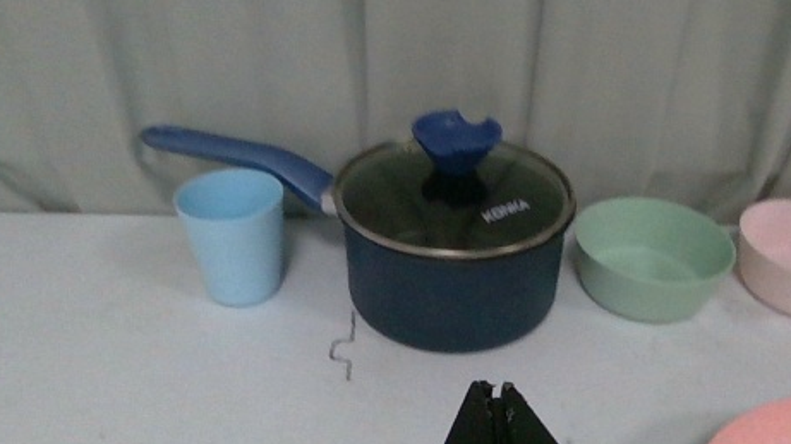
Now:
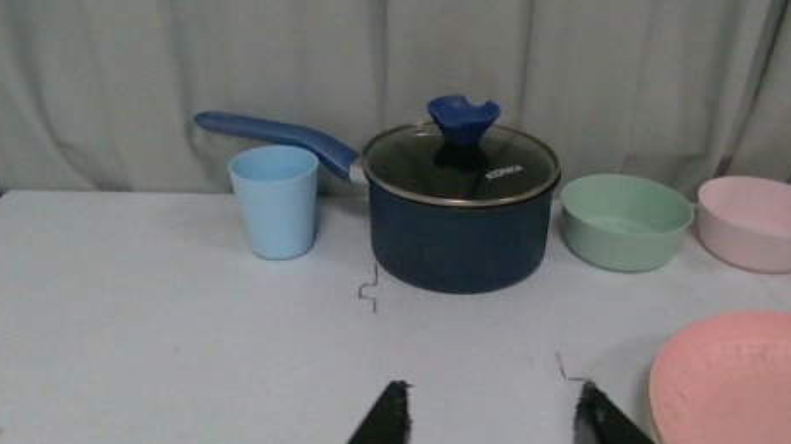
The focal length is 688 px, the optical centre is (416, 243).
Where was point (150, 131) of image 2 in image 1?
[90, 147]
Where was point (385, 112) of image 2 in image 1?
[366, 126]
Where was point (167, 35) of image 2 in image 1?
[100, 37]
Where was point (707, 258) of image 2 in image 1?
[750, 302]
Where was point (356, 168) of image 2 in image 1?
[328, 198]
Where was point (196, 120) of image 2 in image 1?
[143, 137]
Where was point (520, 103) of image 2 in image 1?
[527, 117]
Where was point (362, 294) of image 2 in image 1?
[335, 353]
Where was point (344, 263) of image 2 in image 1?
[316, 308]
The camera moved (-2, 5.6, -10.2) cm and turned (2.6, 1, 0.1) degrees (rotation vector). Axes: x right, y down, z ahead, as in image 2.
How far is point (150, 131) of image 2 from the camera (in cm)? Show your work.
Match in image 1: (90, 147)
Lens distortion: small
Without the rotation = (90, 147) rotated by (-2.6, -1, -0.1) degrees = (77, 179)
Parallax in x = 77 − 150 = -73 px
Pixels from centre = 77 − 416 = -339 px
Depth = (focal length × move right − pixels from centre × move ahead) ÷ parallax = (688 × (-2) − (-339) × (-10.2)) ÷ (-73) = (-1376 − 3457.8) ÷ (-73) = -4833.8 ÷ (-73) = 66.2 cm
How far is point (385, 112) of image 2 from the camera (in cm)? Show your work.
Match in image 1: (366, 126)
Lens distortion: small
Without the rotation = (366, 126) rotated by (-2.6, -1, -0.1) degrees = (354, 158)
Parallax in y = 158 − 112 = 46 px
Pixels from centre = 158 − 243 = -85 px
Depth = (focal length × move down − pixels from centre × move ahead) ÷ parallax = (688 × 5.6 − (-85) × (-10.2)) ÷ 46 = (3852.8 − 867) ÷ 46 = 2985.8 ÷ 46 = 64.9 cm
